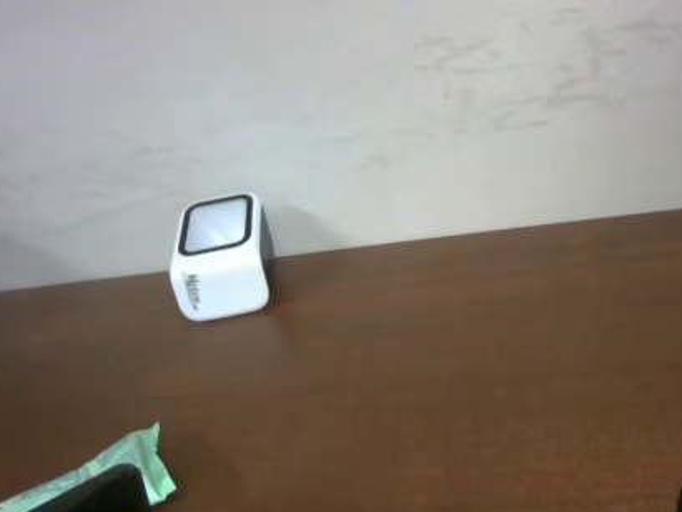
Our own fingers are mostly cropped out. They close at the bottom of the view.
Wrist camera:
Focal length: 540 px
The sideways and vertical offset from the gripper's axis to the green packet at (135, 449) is 17.2 cm left and 15.4 cm down.
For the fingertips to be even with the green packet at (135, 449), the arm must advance 19.1 cm.
